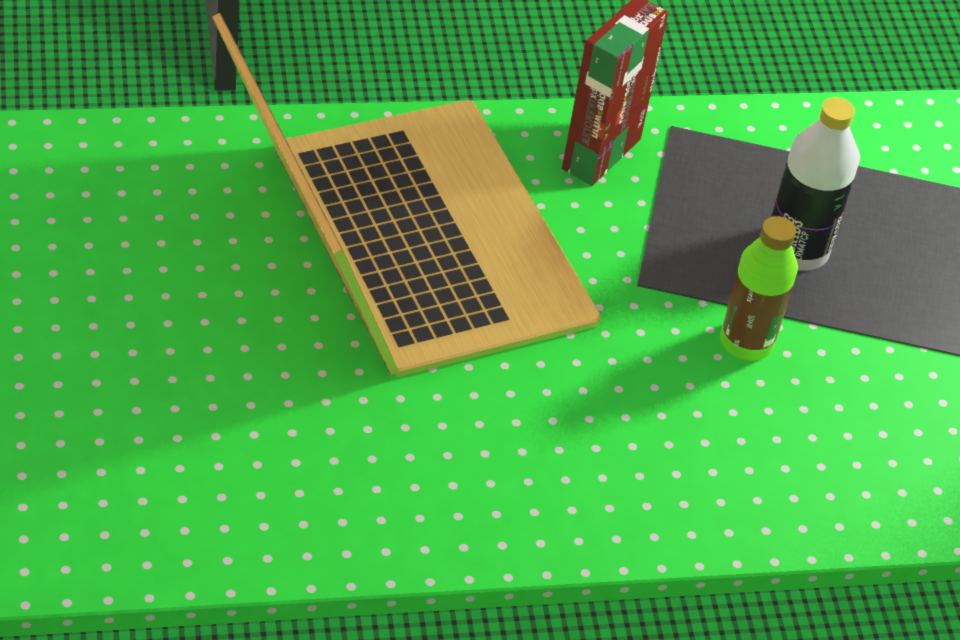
Is the laptop seen at (430,233) or the spot at pixel (364,97) the nearer one?
=> the laptop seen at (430,233)
Can you tell how far the bottle seen at (819,182) is from the camera? I need it in cm. A rough figure will do.
=> about 224 cm
What is the distance between the laptop seen at (430,233) and the bottle seen at (819,182), measured point to point? I need it in cm. A rough figure will do.
=> about 37 cm
From where this photo was taken, how far away is the box seen at (614,89)? I need it in cm. A rough figure will do.
=> about 229 cm
distance from camera to the spot at pixel (338,174)? I need it in cm. A rough figure will do.
=> about 233 cm
need distance the box seen at (614,89) to the spot at pixel (692,327)
I need it in cm. A rough figure will do.
=> about 24 cm
I'd like the distance from the camera to the spot at pixel (244,255). I need it in cm. A rough figure will do.
=> about 226 cm
How far away from the viewer does the spot at pixel (579,125) sit? I need it in cm. A rough figure will do.
=> about 233 cm
